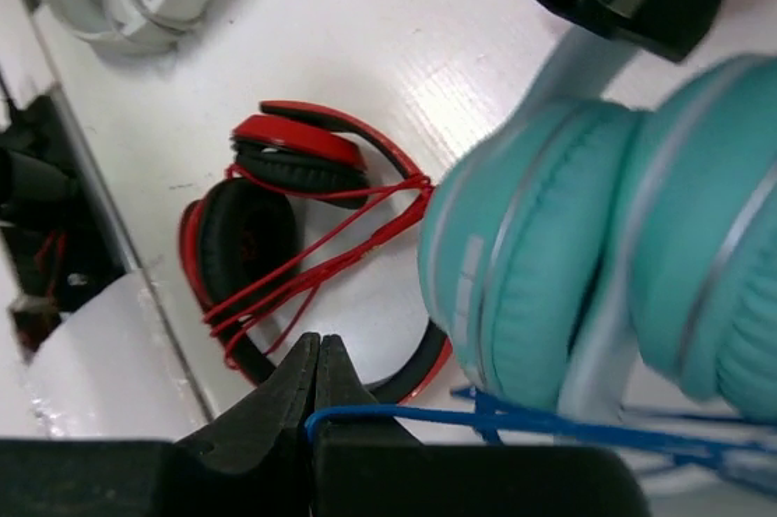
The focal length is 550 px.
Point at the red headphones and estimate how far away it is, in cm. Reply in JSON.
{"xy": [241, 255], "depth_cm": 32.3}
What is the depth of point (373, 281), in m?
0.360
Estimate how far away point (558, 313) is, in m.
0.133
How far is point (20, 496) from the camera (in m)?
0.032
